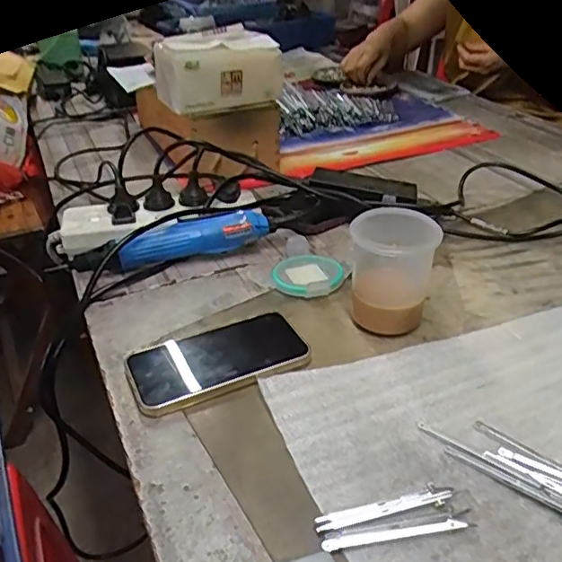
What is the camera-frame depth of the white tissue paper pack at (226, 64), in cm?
74.9
